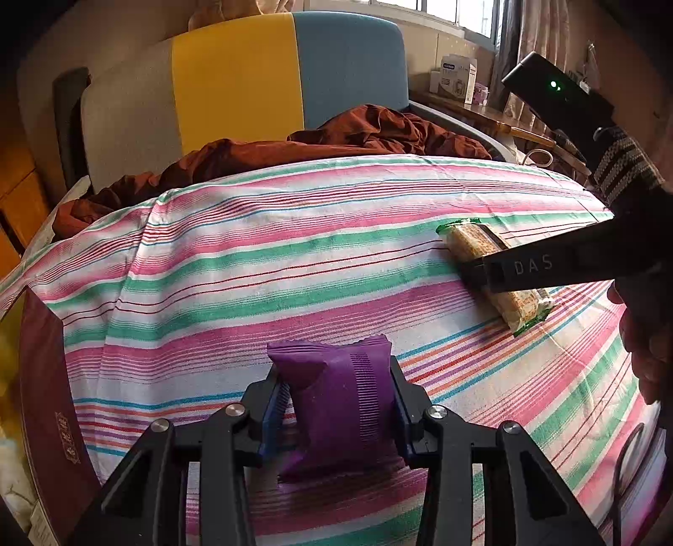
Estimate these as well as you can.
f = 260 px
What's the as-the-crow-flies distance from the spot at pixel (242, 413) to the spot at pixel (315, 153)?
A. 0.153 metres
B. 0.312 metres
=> B
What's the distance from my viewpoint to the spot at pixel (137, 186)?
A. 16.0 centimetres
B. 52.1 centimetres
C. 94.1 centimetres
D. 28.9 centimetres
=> D
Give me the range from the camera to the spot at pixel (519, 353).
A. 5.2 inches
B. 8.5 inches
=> A
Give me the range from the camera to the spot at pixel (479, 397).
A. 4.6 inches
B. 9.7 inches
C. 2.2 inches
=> A
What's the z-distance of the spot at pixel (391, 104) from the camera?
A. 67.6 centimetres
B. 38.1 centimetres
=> A
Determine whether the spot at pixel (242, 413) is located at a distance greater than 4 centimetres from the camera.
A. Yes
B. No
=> A
